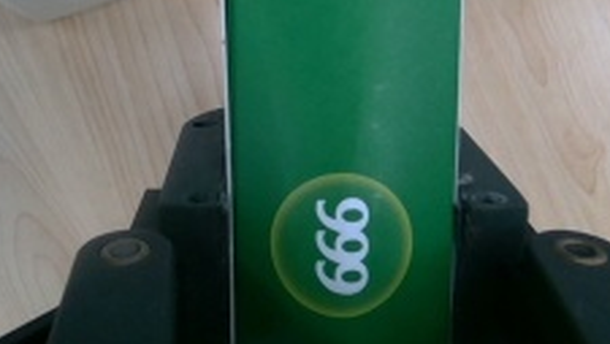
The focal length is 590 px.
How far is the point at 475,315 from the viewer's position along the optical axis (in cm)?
8.3

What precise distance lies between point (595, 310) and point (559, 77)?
296 millimetres

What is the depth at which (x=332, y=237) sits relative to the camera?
0.075 m

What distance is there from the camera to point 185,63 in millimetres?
291

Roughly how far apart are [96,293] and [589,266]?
0.058 meters

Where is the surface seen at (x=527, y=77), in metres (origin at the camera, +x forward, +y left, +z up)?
(0.328, -0.122, 0.053)

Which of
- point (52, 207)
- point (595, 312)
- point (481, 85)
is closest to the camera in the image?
point (595, 312)

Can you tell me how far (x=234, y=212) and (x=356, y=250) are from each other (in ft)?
0.053

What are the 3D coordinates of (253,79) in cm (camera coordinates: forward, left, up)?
(7.0, 0.6, 1.1)

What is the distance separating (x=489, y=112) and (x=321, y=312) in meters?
0.271

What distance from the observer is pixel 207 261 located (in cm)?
7.9

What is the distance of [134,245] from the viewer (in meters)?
0.075

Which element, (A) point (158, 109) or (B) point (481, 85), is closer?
(A) point (158, 109)

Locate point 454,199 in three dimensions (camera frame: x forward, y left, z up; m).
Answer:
(0.077, -0.019, -0.003)

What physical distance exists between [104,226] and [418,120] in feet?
0.806

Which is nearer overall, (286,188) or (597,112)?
(286,188)

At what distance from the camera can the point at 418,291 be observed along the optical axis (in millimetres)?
77

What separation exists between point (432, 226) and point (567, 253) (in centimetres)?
1.7

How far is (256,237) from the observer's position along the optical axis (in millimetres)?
75

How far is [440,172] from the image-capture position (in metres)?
0.074

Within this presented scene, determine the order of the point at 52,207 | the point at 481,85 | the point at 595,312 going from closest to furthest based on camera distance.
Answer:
the point at 595,312
the point at 52,207
the point at 481,85

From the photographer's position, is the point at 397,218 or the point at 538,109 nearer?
the point at 397,218

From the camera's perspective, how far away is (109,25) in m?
0.282
